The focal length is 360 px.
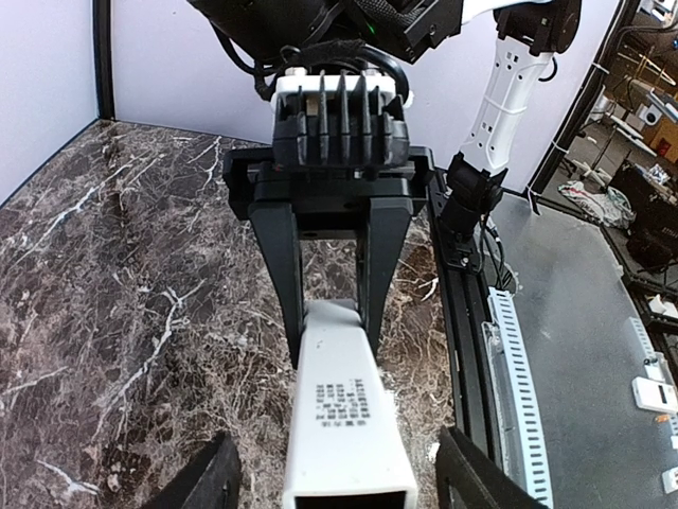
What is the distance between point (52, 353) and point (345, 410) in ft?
1.231

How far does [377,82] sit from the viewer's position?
8.5cm

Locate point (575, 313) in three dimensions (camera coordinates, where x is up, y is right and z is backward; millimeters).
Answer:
(-99, 425, -526)

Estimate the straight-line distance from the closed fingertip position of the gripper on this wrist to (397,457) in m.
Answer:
0.024

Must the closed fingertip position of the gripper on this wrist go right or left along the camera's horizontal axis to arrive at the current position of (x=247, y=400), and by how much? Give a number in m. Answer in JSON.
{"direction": "left", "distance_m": 0.085}

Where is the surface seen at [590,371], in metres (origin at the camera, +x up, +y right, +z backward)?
(-0.178, 0.401, -0.442)

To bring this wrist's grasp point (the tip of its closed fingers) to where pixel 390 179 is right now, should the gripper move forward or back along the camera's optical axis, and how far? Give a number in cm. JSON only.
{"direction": "forward", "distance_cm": 6.6}

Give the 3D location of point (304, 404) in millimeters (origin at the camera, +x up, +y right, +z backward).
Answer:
(-43, -7, -99)

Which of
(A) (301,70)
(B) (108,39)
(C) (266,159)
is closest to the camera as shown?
(A) (301,70)

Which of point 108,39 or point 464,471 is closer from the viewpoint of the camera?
point 464,471

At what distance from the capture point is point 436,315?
0.464m

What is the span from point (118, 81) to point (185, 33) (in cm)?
21.2

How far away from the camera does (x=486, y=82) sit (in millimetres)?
625

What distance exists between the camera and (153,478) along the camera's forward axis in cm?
25.6

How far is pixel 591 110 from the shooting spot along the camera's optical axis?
585 millimetres

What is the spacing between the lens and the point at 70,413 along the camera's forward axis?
0.270 m

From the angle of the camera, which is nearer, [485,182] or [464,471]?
[464,471]

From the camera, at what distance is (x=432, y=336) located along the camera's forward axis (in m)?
0.437

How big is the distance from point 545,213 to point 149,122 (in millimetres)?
942

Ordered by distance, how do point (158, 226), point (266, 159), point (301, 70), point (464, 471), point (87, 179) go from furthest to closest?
point (87, 179)
point (158, 226)
point (266, 159)
point (301, 70)
point (464, 471)

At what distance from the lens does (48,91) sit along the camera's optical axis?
19.20 inches

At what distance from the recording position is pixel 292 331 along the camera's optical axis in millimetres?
161

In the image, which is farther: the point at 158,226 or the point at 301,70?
the point at 158,226

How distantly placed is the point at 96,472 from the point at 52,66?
0.669 m

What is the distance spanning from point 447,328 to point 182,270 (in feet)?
1.133

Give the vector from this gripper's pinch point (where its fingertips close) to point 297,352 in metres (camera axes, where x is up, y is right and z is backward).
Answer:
(0.010, -0.018, -0.070)

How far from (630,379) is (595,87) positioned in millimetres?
564
